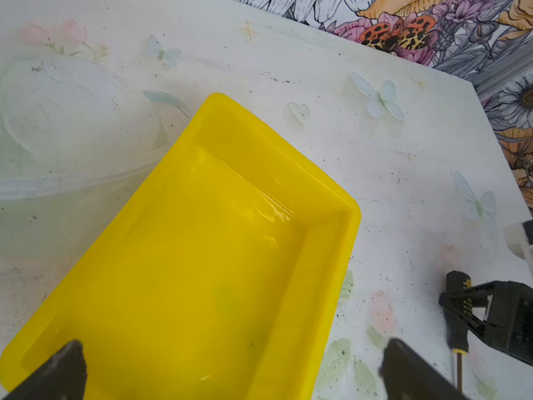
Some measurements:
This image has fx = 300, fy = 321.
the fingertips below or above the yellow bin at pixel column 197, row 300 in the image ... Below.
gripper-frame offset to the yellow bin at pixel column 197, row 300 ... Left by 3.7 cm; down by 11.4 cm; forward by 13.3 cm.
